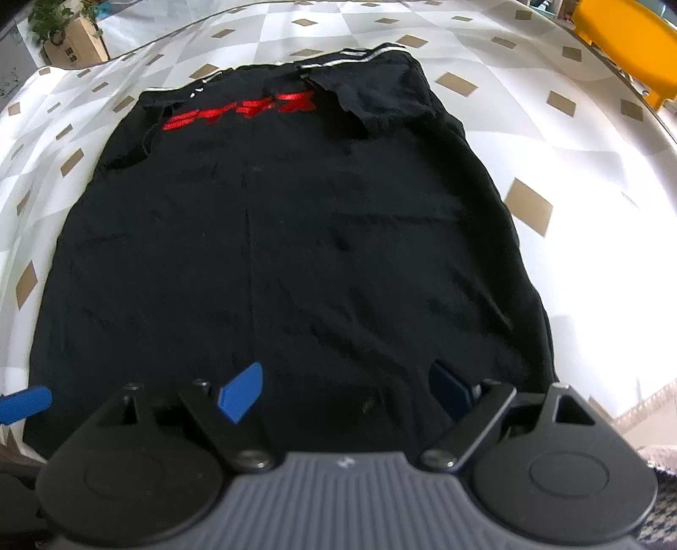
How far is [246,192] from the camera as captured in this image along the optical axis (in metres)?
0.226

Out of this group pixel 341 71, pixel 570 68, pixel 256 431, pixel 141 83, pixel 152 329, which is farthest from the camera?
pixel 141 83

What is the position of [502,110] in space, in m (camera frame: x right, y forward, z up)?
(0.175, 0.280, 0.206)

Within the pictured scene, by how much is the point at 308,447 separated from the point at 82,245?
0.876ft

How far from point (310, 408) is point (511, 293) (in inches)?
5.63

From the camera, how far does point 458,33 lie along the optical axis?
399mm

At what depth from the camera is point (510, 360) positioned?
173 millimetres

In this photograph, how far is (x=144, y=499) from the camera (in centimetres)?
3.8

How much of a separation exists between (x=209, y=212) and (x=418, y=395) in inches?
7.68

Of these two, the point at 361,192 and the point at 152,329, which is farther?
the point at 361,192

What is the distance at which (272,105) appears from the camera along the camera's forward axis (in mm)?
266

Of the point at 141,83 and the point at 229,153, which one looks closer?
the point at 229,153

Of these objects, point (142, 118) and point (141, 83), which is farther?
point (141, 83)

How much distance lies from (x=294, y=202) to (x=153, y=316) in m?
0.129

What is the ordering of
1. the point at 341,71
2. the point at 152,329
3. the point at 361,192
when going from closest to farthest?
the point at 152,329
the point at 361,192
the point at 341,71

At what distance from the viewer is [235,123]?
0.260 meters

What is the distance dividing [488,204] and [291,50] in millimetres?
432

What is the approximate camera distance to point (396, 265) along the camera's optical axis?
19.8 cm

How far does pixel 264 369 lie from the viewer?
176mm

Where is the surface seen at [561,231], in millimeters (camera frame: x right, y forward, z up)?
(180, 215, 53)

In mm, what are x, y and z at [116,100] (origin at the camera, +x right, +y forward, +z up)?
(-441, 396, 372)

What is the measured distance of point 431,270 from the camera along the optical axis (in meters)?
0.196

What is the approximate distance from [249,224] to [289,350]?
9.7 cm
